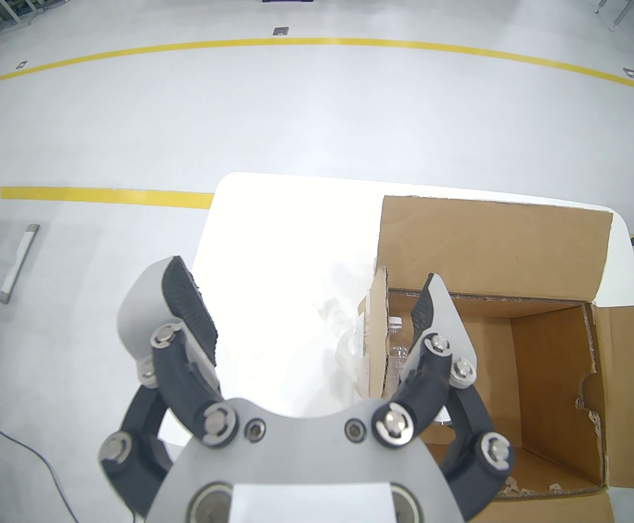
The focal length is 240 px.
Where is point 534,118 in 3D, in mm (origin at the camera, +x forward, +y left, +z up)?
(1348, -1412, 908)

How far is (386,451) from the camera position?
0.180 feet

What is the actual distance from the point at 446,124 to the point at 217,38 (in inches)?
72.52

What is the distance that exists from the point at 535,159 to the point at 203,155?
1.925 metres

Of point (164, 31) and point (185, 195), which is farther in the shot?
point (164, 31)

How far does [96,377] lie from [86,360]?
0.324ft

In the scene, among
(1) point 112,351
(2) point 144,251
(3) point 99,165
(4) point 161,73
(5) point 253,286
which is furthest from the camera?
(4) point 161,73

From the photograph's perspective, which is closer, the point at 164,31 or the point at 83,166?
the point at 83,166

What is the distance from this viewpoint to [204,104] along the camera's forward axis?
151.1cm

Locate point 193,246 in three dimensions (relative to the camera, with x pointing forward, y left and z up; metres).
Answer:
(1.195, 0.587, 0.086)

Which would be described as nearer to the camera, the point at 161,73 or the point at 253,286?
the point at 253,286

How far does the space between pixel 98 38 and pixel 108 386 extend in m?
2.969

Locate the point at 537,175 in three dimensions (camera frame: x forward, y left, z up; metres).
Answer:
(1.224, -1.273, 0.487)

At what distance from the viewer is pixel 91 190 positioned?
134.5cm

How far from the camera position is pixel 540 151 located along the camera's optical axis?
1.271 metres

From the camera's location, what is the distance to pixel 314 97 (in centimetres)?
147.2

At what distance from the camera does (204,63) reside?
1.647 metres

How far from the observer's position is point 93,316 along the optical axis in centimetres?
110.7

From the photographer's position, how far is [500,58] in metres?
1.524

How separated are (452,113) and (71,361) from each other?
2.459 meters

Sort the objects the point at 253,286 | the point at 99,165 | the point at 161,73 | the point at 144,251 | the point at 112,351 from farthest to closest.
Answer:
the point at 161,73, the point at 99,165, the point at 144,251, the point at 112,351, the point at 253,286

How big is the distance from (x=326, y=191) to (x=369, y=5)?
2.343m

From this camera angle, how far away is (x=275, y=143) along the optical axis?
1.371m
